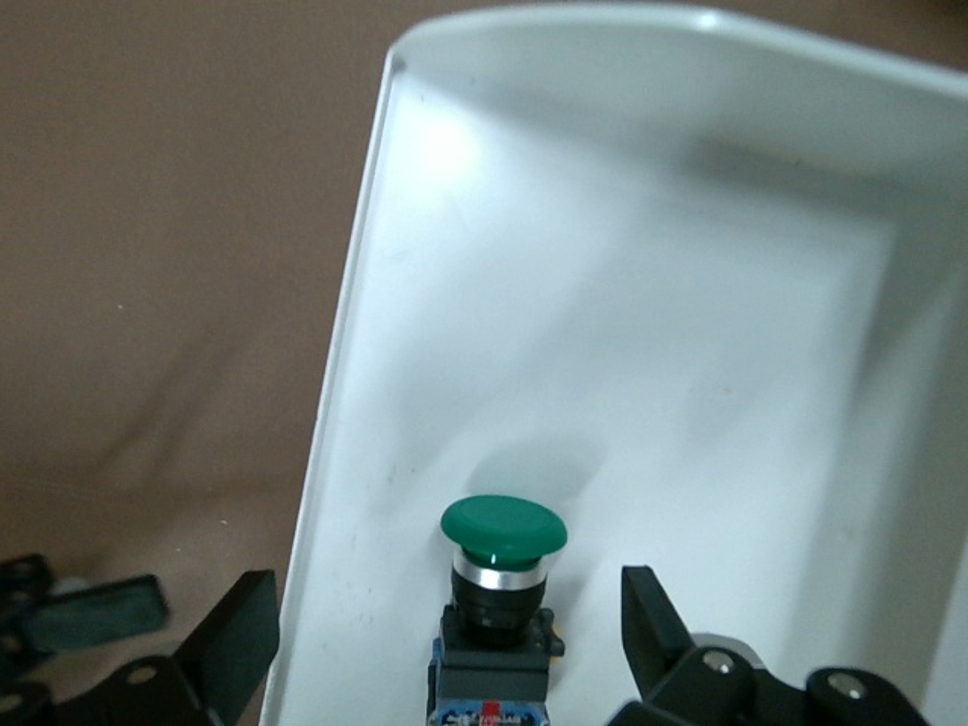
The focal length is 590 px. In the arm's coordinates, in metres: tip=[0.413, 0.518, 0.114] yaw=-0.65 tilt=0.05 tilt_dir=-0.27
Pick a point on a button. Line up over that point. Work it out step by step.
Button: pixel (504, 530)
Spot straight below the gripper: (449, 561)
Error right in the image: about 0.016 m
Error up in the image: about 0.010 m
Image right, in the arm's axes = (cos(yaw), sin(yaw)) = (cos(-0.65), sin(-0.65)) = (0.796, -0.605)
Image up, in the arm's axes = (-sin(yaw), cos(yaw)) = (0.605, 0.796)
Move = error right * image right + error up * image up = 0.016 * (0.796, -0.605) + 0.010 * (0.605, 0.796) = (0.019, -0.002) m
Goal = tip + move = (0.413, 0.518) + (0.019, -0.002) = (0.432, 0.516) m
Distance to move = sqrt(0.019^2 + (-0.002)^2) = 0.019 m
Lined up to begin with (within 0.02 m)? 0.019 < 0.02, so yes
